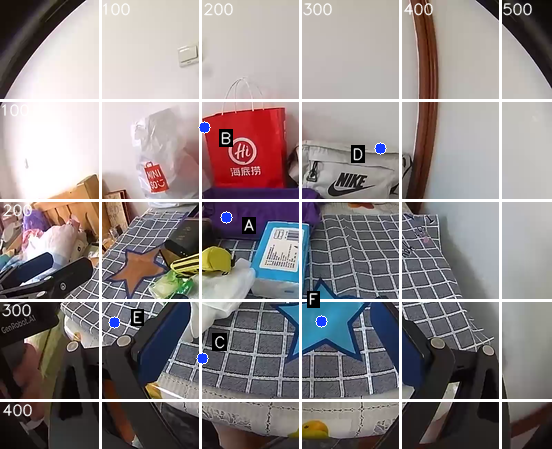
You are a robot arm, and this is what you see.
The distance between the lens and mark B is 548 mm.
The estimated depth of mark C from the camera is 273 mm.
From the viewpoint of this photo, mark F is 317 mm away.
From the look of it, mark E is 306 mm from the camera.
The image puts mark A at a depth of 580 mm.
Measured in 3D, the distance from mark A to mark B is 285 mm.
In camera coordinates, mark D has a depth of 549 mm.
